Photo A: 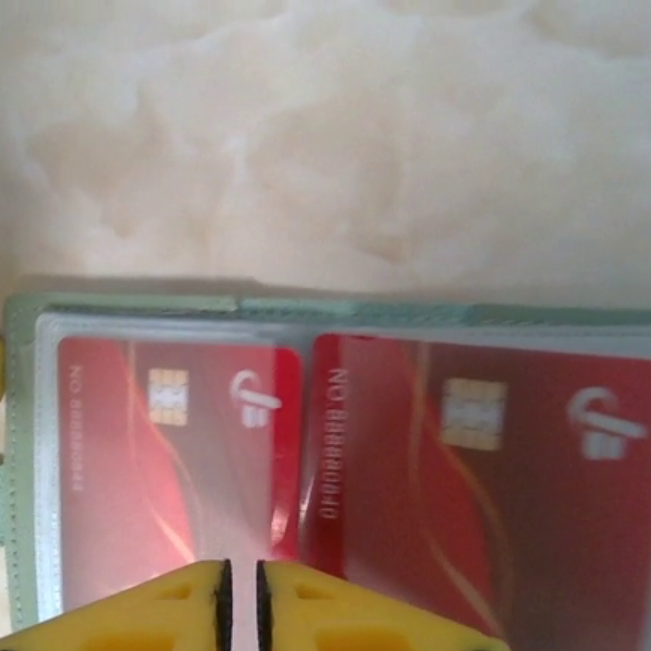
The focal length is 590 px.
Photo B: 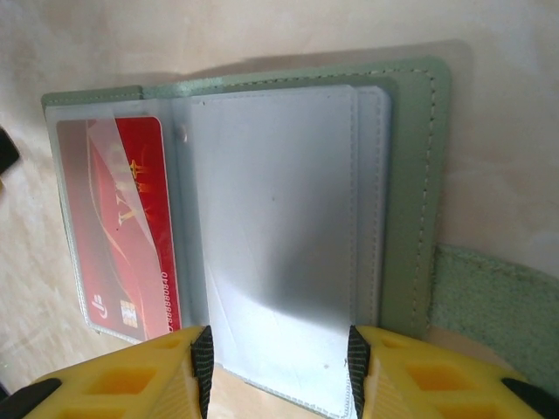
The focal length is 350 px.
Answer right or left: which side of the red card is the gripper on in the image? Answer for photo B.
Right
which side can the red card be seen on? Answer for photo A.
Left
